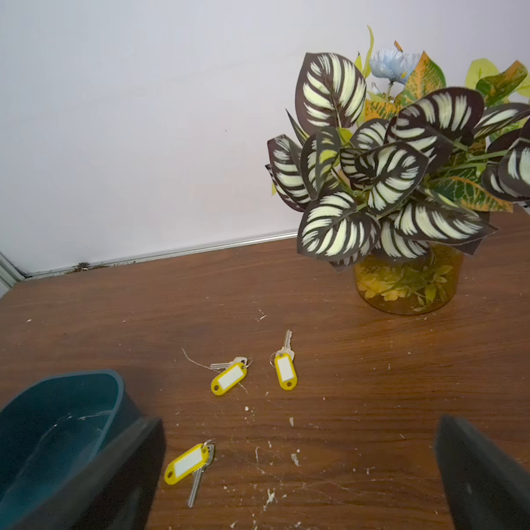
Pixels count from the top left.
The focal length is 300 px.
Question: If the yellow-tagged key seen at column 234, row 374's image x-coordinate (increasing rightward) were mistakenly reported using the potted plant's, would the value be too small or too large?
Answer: Too large.

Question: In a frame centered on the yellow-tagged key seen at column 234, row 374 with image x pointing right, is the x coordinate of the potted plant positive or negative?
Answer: Positive.

